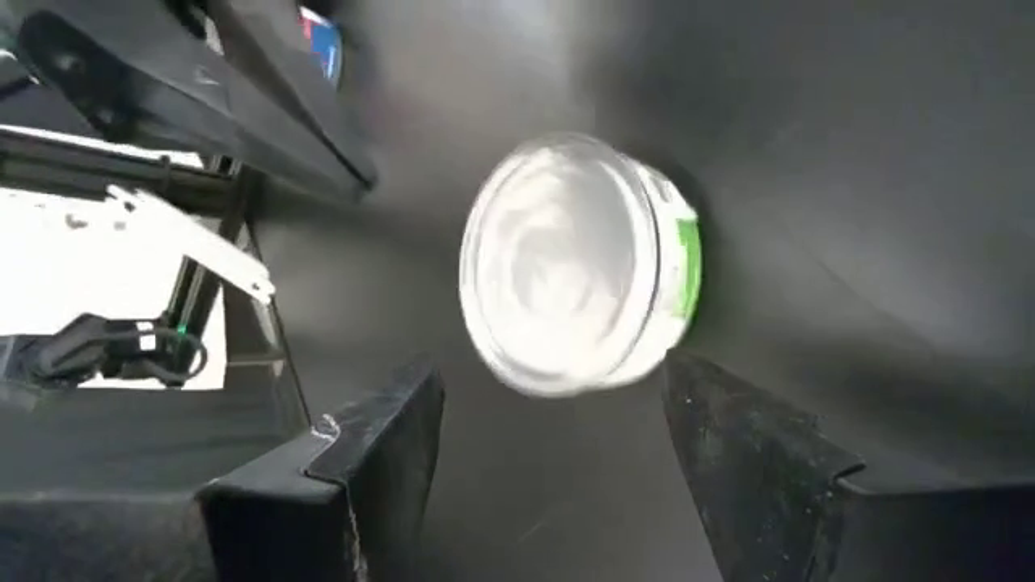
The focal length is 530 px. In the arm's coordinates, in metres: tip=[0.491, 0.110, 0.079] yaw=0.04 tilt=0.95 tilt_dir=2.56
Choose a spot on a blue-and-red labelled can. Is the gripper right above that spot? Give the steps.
Blue-and-red labelled can: at (332, 50)
Where the gripper would land: (747, 372)
Offset right in the image ≈ -0.268 m
Offset up in the image ≈ 0.220 m
Image right, in the arm's axes = (cos(yaw), sin(yaw)) = (cos(0.04), sin(0.04)) = (0.999, 0.040)
Image up, in the arm's axes = (-sin(yaw), cos(yaw)) = (-0.040, 0.999)
Move = offset right · image right + offset up · image up = -0.268 · (0.999, 0.040) + 0.220 · (-0.040, 0.999) = (-0.277, 0.209) m
Goal = tip + move = (0.491, 0.110) + (-0.277, 0.209) = (0.214, 0.319) m
Distance to move = √((-0.277)² + 0.209²) = 0.347 m
Lined up (within 0.02 m)? 0.347 ≥ 0.02, so no
